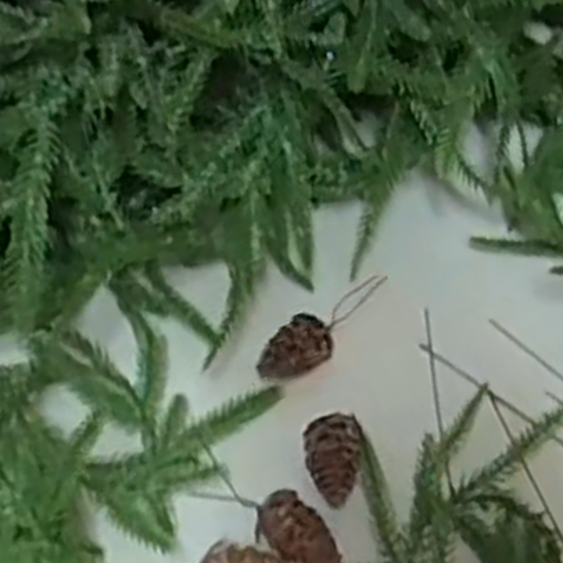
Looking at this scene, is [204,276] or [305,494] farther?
[204,276]

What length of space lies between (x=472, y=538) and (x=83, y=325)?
190 mm

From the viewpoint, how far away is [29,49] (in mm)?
399

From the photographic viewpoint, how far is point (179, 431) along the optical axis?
42.0cm

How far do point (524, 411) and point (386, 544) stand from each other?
0.293ft

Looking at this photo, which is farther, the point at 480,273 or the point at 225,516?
the point at 480,273

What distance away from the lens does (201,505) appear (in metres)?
0.413

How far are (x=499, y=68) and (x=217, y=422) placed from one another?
0.200 metres

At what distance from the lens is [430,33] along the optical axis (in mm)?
447

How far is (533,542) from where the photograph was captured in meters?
0.392

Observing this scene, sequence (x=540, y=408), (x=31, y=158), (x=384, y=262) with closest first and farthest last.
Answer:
(x=31, y=158)
(x=540, y=408)
(x=384, y=262)

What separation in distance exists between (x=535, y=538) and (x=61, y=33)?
10.37 inches

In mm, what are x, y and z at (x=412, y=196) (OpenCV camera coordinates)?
(64, -42, 499)

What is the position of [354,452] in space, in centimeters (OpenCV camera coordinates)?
(2.9, 6.7, 40.8)

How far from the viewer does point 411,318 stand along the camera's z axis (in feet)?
1.519

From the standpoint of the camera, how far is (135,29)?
416 millimetres

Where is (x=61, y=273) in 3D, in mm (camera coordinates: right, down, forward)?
(-93, -4, 451)

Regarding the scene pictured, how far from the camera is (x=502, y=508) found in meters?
0.404

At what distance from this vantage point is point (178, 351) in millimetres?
454

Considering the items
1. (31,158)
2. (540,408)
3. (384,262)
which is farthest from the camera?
(384,262)

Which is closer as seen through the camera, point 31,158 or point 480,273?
point 31,158

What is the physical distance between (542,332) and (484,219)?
68 mm
